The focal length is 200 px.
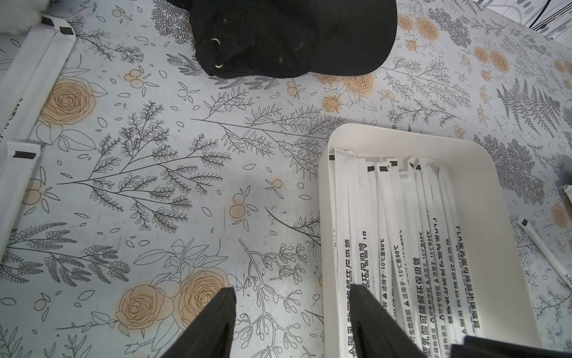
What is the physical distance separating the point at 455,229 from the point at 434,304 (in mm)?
79

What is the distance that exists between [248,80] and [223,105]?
0.037 meters

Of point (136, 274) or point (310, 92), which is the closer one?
point (136, 274)

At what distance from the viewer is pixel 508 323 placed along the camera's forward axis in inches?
7.31

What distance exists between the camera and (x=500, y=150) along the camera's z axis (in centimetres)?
27.3

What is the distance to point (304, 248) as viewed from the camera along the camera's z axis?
0.176 metres

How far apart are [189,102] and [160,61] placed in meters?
0.045

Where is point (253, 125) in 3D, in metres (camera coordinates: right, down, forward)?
(-0.033, -0.048, 0.190)

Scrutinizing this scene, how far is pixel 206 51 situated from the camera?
175 millimetres

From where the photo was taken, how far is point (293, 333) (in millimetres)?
157

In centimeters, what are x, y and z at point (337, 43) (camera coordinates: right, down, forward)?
(5.0, -13.1, 20.7)

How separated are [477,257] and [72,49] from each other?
1.363 feet

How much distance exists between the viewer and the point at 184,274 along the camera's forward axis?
0.148 meters

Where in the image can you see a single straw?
(545,252)

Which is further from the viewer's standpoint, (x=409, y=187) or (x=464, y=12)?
(x=464, y=12)

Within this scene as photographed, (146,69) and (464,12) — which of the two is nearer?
(146,69)

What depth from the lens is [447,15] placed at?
319 mm

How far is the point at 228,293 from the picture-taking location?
0.088 metres
